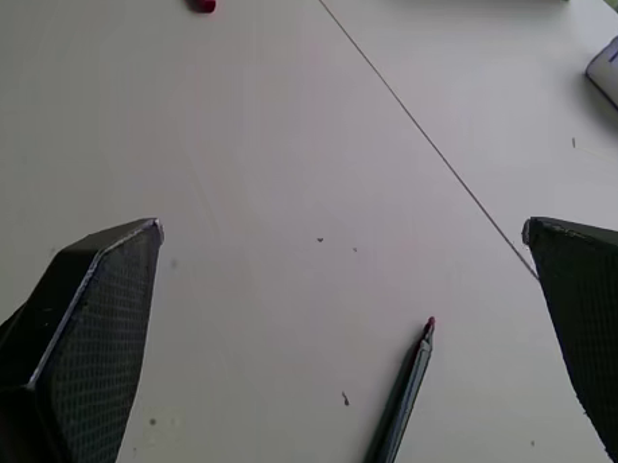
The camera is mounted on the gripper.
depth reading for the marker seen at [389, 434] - 22.9 centimeters.
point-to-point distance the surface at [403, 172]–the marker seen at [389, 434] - 17.2 centimeters.
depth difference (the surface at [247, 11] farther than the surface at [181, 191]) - 12.3 centimeters.
